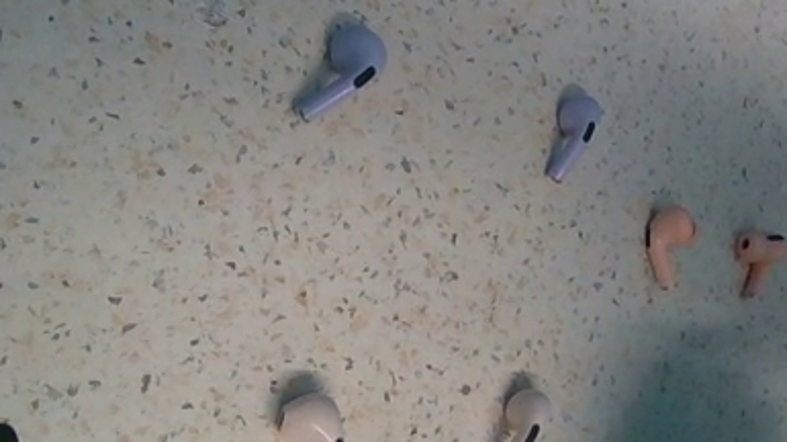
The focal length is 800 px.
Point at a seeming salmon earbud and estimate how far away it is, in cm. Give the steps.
Position in the image: (673, 230)
Opposite edges: (654, 272), (682, 208)
Apparent size = sqrt((682 - 654)^2 + (272 - 208)^2) = 70 px
True size ≈ 2.7 cm
Distance from the camera = focal length * true size / apparent size = 800 * 2.7 / 70 = 30.9 cm
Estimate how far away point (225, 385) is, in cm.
20.5
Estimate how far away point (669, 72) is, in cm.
32.4
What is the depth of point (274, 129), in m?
0.217
